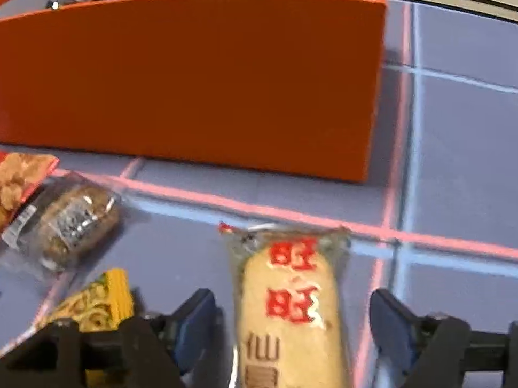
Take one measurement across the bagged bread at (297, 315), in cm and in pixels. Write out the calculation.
Physical size ≈ 4.0 cm
Edge pixels: (236, 317), (342, 315)
Apparent size = sqrt((342 - 236)^2 + (317 - 315)^2) = 106 px
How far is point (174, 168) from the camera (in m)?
0.23
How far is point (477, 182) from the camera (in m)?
0.21
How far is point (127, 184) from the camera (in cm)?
21.8
